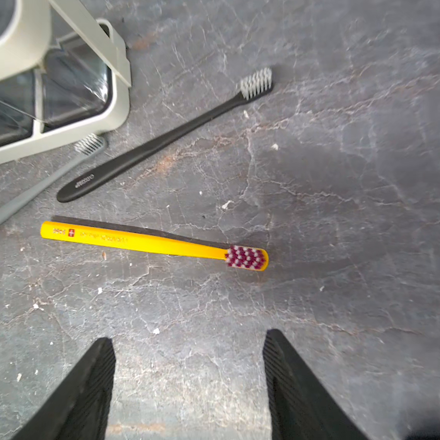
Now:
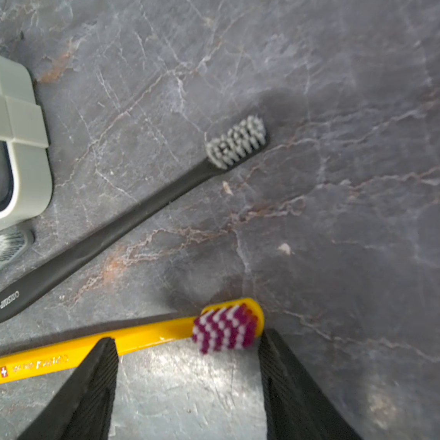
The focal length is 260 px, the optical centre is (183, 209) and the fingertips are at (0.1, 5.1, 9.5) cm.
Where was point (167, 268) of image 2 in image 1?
[203, 160]
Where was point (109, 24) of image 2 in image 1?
[185, 21]
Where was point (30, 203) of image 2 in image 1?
[115, 117]
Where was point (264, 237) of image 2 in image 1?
[264, 141]
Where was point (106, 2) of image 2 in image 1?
[185, 9]
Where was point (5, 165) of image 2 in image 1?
[108, 84]
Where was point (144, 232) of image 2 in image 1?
[190, 140]
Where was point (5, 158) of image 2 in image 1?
[108, 80]
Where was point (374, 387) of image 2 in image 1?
[316, 218]
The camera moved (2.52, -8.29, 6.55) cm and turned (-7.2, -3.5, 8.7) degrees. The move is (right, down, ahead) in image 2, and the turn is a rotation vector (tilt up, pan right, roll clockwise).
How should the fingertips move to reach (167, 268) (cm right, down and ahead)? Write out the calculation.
In image 1: (203, 160)
Lens distortion: small
Corrected for the turn = (203, 160) rotated by (7.2, 3.5, -8.7) degrees = (209, 121)
Shift in y = 121 - 268 = -147 px
Pixels from centre = 121 - 209 = -88 px
Depth = (focal length * move down - pixels from centre * move ahead) / shift = (260 * (-8.29) - (-88) * 6.55) / (-147) = (-2155.4 - (-576.4)) / (-147) = -1579 / (-147) = 10.7 cm
Right of the camera = (x - centre x) * depth / focal length = (167 - 183) * 10.7 / 260 = -0.7 cm
Down from the camera = (y - centre y) * depth / focal length = (268 - 209) * 10.7 / 260 = 2.4 cm
Offset = (right, down, depth) - fingertips = (-0.7, 2.4, 10.7) - (0.1, 5.1, 9.5) = (-0.8, -2.7, 1.2) cm
Is that point where the fingertips would close? no
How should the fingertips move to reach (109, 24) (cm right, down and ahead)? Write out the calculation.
In image 1: (185, 21)
Lens distortion: small
Corrected for the turn = (185, 21) rotated by (7.2, 3.5, -8.7) degrees = (168, -33)
Shift in x = 168 - 109 = 59 px
Pixels from centre = 168 - 183 = -15 px
Depth = (focal length * move right - pixels from centre * move ahead) / shift = (260 * 2.52 - (-15) * 6.55) / 59 = (655.2 - (-98.25)) / 59 = 753.45 / 59 = 12.8 cm
Right of the camera ~ -3.7 cm
Down from the camera ~ -8.5 cm
Offset = (right, down, depth) - fingertips = (-3.7, -8.5, 12.8) - (0.1, 5.1, 9.5) = (-3.8, -13.6, 3.3) cm
Is that point where the fingertips would close? no
